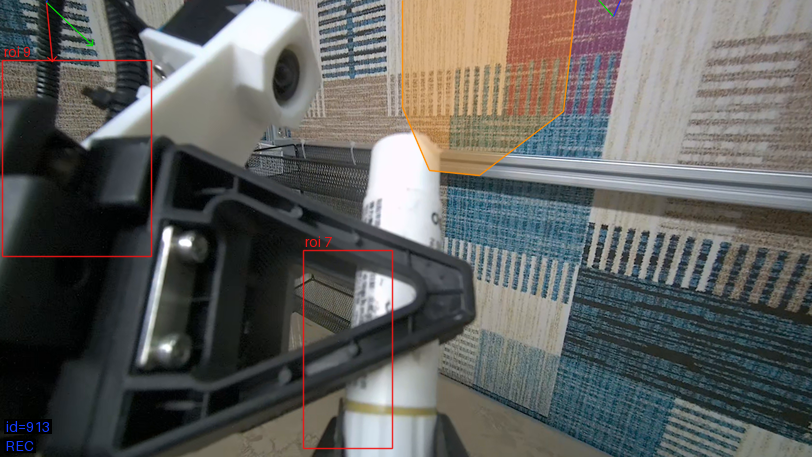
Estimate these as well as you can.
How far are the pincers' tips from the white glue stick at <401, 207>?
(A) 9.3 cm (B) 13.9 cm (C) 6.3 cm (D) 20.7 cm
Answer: (C)
